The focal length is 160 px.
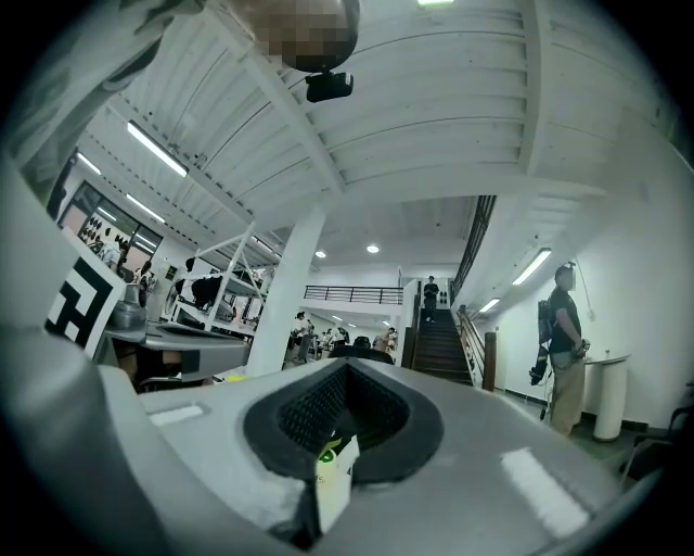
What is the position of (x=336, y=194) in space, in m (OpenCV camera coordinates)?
(-0.116, -0.983, 1.833)

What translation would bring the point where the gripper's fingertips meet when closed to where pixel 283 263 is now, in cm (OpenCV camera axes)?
(-66.6, -20.7, 158.8)

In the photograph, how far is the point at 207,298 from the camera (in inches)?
48.95

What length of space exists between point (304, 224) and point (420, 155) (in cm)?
147.7

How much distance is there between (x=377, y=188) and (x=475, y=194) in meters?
1.031

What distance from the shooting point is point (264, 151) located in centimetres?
156.3

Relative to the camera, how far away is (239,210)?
2498mm

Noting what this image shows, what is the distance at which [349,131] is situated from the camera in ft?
4.223

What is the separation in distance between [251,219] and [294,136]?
6.106 ft

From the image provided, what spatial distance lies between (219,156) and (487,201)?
4254mm

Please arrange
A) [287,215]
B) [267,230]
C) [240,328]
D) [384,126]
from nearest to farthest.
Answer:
[384,126] → [240,328] → [287,215] → [267,230]

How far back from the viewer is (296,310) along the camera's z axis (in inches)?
65.74

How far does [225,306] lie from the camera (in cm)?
173.9

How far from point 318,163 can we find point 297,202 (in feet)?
2.891

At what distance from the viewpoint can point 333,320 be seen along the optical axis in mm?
5254

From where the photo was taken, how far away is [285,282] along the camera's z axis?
1.582 m

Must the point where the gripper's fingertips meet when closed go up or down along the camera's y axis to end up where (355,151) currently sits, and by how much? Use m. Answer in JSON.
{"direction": "up", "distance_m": 1.373}

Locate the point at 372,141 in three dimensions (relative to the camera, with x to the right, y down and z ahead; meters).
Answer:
(0.257, -1.342, 1.345)

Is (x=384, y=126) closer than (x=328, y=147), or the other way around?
(x=384, y=126)

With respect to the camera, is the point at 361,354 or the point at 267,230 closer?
the point at 361,354

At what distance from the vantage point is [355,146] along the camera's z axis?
55.91 inches

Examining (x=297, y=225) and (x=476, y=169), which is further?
(x=297, y=225)

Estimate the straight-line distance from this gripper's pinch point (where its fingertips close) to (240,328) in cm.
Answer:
176.6

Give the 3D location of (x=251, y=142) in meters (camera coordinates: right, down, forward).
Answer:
(-1.118, -1.582, 1.447)

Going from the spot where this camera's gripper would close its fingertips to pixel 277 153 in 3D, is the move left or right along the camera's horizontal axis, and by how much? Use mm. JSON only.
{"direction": "left", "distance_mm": 810}

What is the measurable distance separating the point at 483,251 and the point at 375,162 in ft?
8.415

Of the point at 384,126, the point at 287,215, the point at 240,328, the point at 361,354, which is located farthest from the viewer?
the point at 287,215
